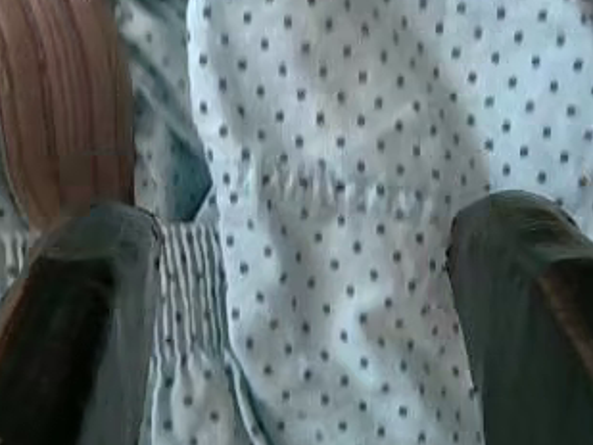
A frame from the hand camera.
> Relative to the camera, is point (62, 350) nearer than the dotted garment at pixel (398, 110)?
yes
> Tell me the distance from the camera to point (154, 125).
Somewhere near 17.5 cm.
> Work out how far the brown waistband at pixel (56, 100) is from the camera's viewpoint.
Depth: 16.0 cm.
> distance from camera to point (371, 100)?
Approximately 16.1 cm.
> which of point (89, 20) and point (37, 286) does the camera see from farther away
That's point (89, 20).
> Give me the direct distance from the dotted garment at pixel (398, 110) to the brown waistband at pixel (56, 100).
7.1 cm or so.
